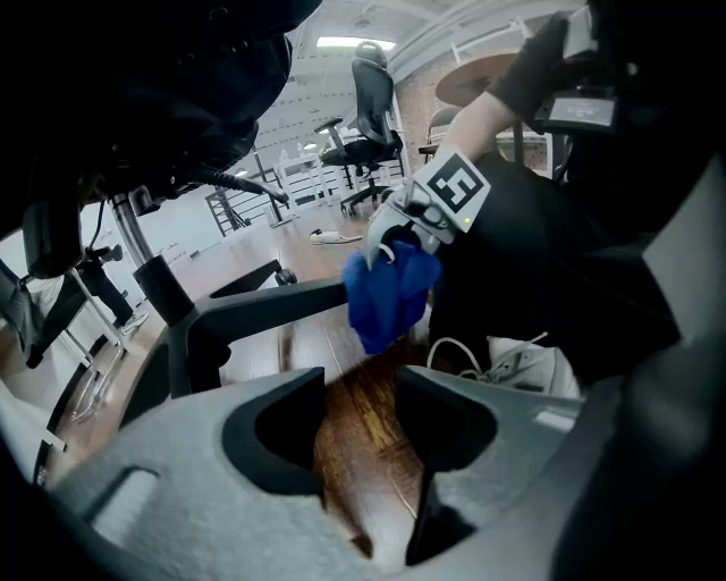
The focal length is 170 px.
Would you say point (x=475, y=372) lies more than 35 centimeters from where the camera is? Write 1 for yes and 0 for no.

0

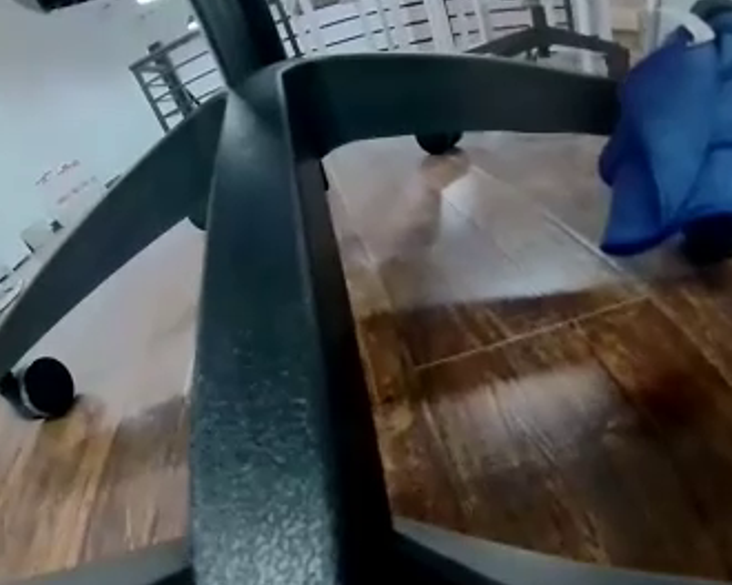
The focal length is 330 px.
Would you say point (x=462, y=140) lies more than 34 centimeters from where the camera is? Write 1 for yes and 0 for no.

1

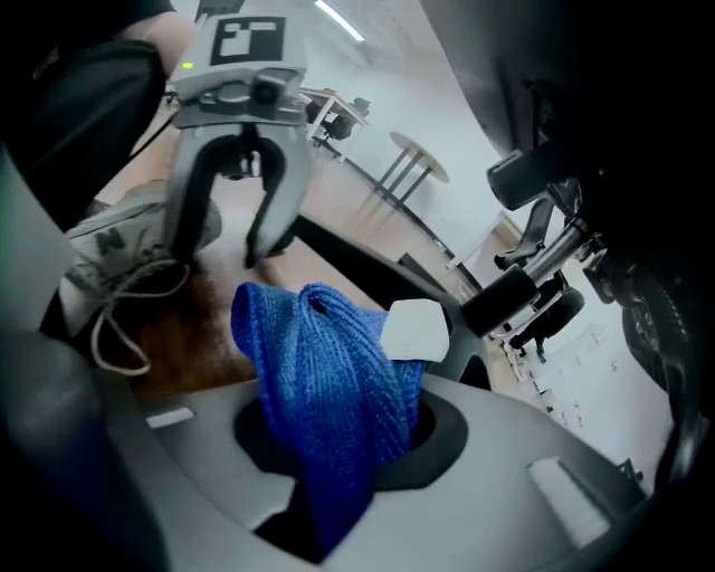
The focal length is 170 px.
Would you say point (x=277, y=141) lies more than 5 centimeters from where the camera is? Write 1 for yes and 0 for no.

1

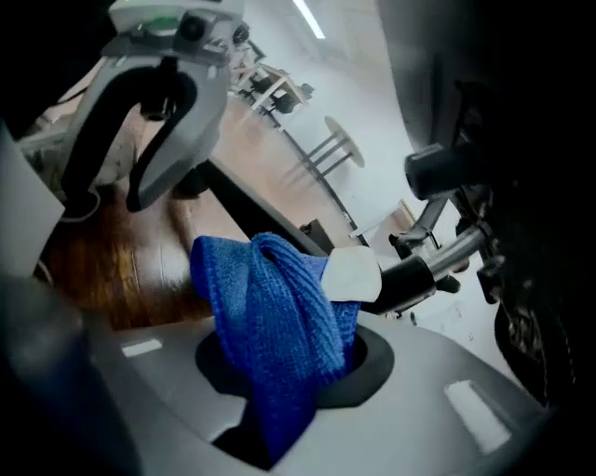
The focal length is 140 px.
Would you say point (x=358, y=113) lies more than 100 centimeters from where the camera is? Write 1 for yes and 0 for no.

1

